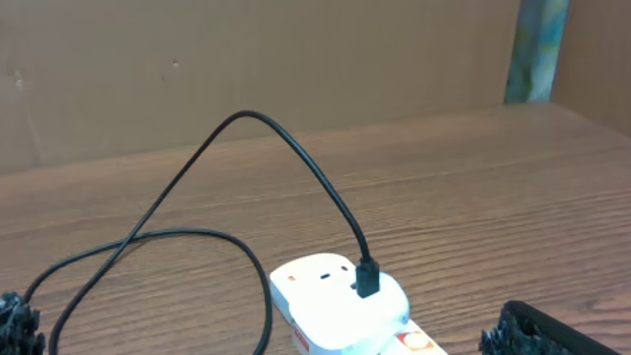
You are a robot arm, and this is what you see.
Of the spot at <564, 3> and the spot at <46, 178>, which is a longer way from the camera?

the spot at <564, 3>

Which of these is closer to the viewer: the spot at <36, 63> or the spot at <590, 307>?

the spot at <590, 307>

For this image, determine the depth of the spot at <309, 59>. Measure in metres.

about 0.610 metres

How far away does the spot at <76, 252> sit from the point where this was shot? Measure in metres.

about 0.413 metres

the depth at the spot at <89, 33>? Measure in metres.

about 0.525 metres

